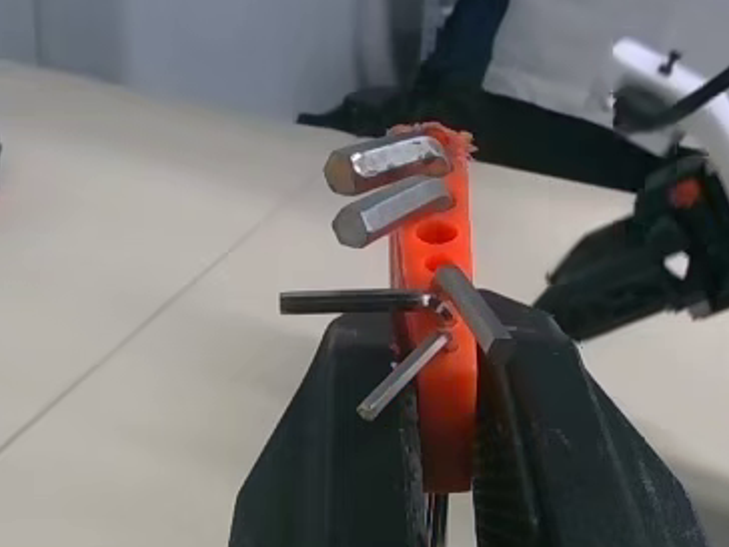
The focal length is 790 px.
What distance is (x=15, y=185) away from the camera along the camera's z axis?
20.56 inches

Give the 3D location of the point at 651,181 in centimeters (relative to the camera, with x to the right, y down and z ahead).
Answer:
(11.0, -3.5, 30.4)

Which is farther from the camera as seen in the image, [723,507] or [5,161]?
[5,161]

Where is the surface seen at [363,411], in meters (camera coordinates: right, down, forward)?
(0.000, 0.012, 0.069)

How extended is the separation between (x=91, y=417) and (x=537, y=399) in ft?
0.936

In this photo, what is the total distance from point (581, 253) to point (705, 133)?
0.067 m

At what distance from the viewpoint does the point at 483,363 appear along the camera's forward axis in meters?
0.079

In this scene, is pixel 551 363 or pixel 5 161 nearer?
pixel 551 363

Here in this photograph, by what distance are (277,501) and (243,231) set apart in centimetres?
43.9

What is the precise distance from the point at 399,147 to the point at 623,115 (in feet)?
0.692

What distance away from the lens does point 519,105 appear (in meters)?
0.786

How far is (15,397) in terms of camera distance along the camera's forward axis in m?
0.327

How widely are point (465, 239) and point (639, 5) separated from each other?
69.0 centimetres

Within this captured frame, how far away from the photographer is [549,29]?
2.455 feet

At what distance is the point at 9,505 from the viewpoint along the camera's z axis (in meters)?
0.275

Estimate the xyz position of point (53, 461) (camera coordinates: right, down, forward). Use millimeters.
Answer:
(-116, 71, 297)

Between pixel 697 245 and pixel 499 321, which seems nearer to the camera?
pixel 499 321

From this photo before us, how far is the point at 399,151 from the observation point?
0.100 m

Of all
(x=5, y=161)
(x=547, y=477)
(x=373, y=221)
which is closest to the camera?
(x=547, y=477)

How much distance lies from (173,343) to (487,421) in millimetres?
318

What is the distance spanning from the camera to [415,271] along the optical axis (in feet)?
0.304

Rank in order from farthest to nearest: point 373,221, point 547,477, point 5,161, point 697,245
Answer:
1. point 5,161
2. point 697,245
3. point 373,221
4. point 547,477

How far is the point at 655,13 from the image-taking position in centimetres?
69.7
